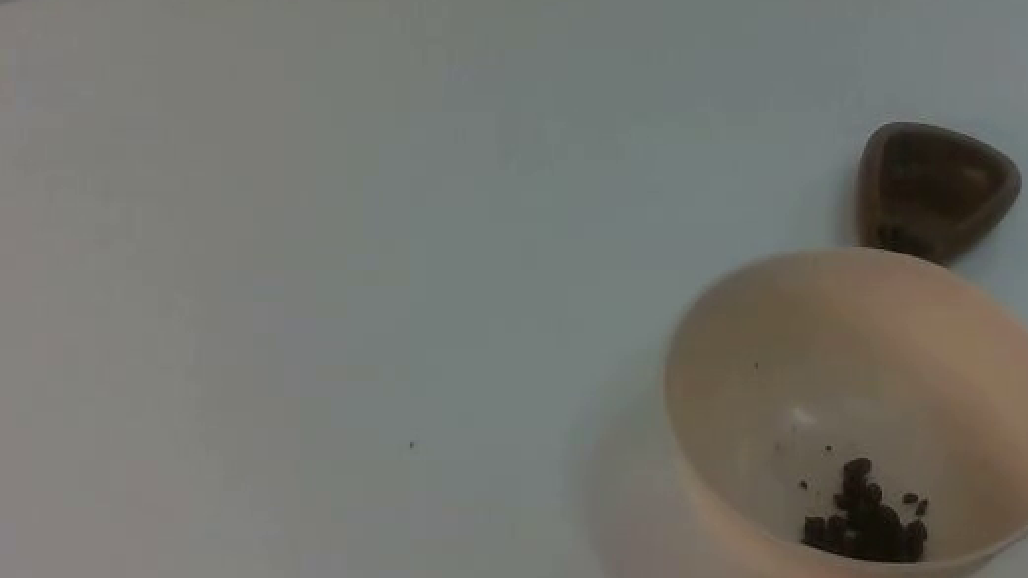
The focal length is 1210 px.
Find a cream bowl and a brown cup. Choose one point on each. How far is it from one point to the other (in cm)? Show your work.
Cream bowl: pixel (871, 415), depth ≈ 49.9 cm
Brown cup: pixel (942, 188), depth ≈ 58.3 cm
Gap across the image ≈ 11.8 cm
Depth gap = 58.3 − 49.9 = 8.4 cm
Total distance = √(gap across the image² + depth gap²) = √(11.8² + 8.4²) = 14.5 cm
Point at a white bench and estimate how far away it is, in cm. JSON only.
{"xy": [356, 247], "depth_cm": 55.6}
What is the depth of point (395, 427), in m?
0.490
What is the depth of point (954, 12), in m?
0.705
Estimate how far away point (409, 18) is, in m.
0.679
